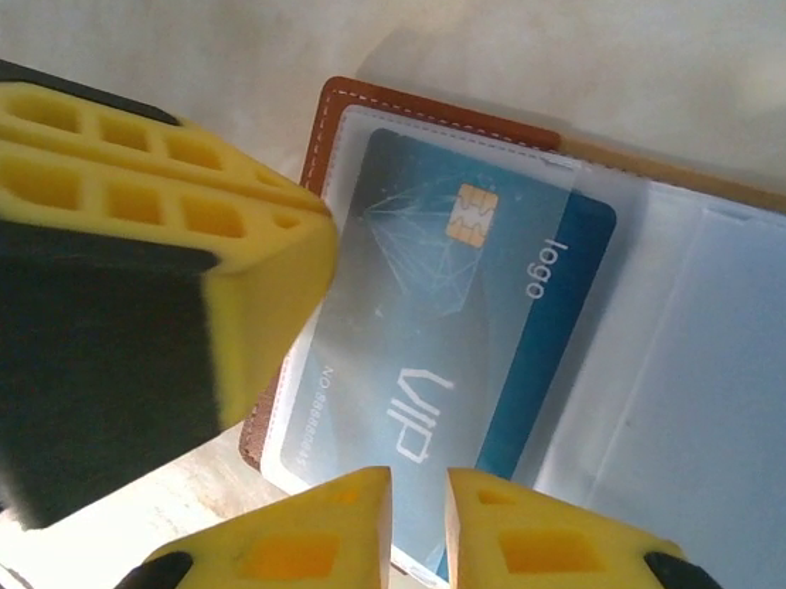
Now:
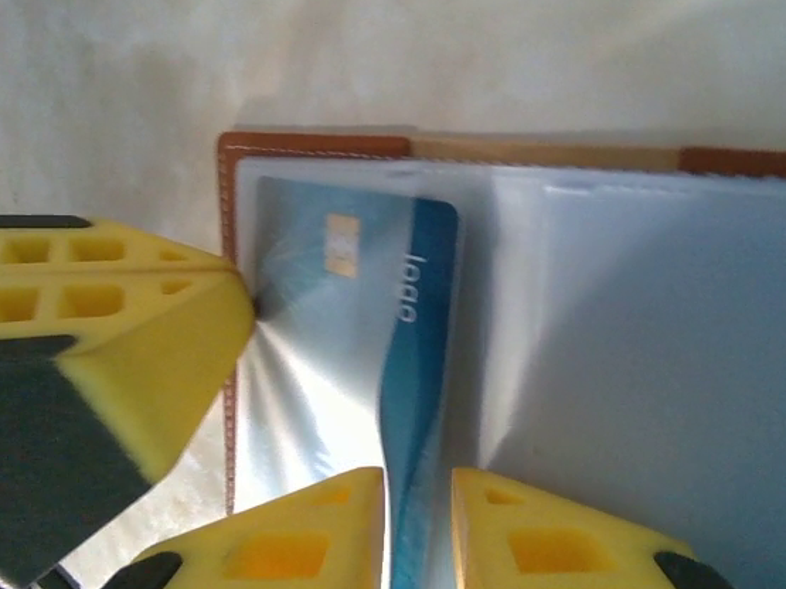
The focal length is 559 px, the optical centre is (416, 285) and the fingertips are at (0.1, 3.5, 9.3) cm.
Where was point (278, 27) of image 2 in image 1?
[398, 11]
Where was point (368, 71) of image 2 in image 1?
[489, 72]
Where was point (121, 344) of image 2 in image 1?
[256, 273]
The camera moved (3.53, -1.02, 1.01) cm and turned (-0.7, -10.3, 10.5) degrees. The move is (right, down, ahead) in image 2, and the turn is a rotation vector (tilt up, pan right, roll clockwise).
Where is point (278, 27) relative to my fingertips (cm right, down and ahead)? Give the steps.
Same point in image 1: (398, 11)
Lens distortion: small
Corrected for the turn = (398, 11) rotated by (0.7, 10.3, -10.5) degrees = (448, 1)
Disparity in x = 448 - 278 = 170 px
Pixels from centre = 448 - 416 = 32 px
Depth = (focal length × move right - pixels from centre × move ahead) / disparity = (559 × 3.53 - 32 × 1.01) / 170 = (1973.27 - 32.32) / 170 = 1940.95 / 170 = 11.4 cm
Right of the camera = (x - centre x) × depth / focal length = (278 - 416) × 11.4 / 559 = -2.8 cm
Down from the camera = (y - centre y) × depth / focal length = (27 - 285) × 11.4 / 559 = -5.3 cm
Offset = (right, down, depth) - fingertips = (-2.8, -5.3, 11.4) - (0.1, 3.5, 9.3) = (-2.9, -8.8, 2.1) cm
Would closing now pinch that exact spot? no
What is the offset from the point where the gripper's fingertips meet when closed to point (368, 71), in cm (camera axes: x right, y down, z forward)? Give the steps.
Same point in image 1: (489, 72)
Lens distortion: small
Corrected for the turn = (489, 72) rotated by (0.7, 10.3, -10.5) degrees = (552, 37)
Disparity in x = 552 - 368 = 184 px
Pixels from centre = 552 - 416 = 136 px
Depth = (focal length × move right - pixels from centre × move ahead) / disparity = (559 × 3.53 - 136 × 1.01) / 184 = (1973.27 - 137.36) / 184 = 1835.91 / 184 = 10.0 cm
Right of the camera = (x - centre x) × depth / focal length = (368 - 416) × 10.0 / 559 = -0.9 cm
Down from the camera = (y - centre y) × depth / focal length = (71 - 285) × 10.0 / 559 = -3.8 cm
Offset = (right, down, depth) - fingertips = (-0.9, -3.8, 10.0) - (0.1, 3.5, 9.3) = (-1.0, -7.3, 0.7) cm
Would closing now pinch that exact spot? no
